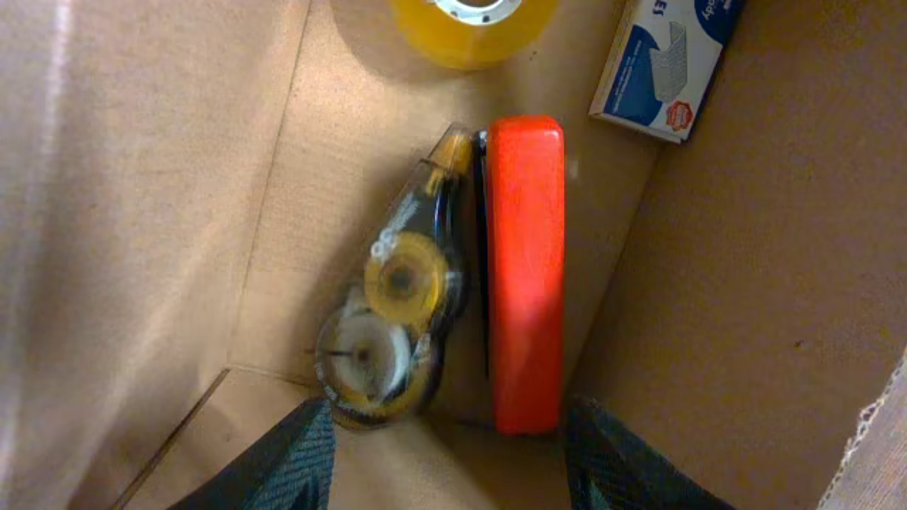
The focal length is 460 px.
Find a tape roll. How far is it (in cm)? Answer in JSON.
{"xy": [468, 33], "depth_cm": 13.4}
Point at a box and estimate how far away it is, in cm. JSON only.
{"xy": [672, 37], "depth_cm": 14.0}
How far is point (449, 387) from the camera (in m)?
0.177
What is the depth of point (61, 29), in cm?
5.8
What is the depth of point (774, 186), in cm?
11.4
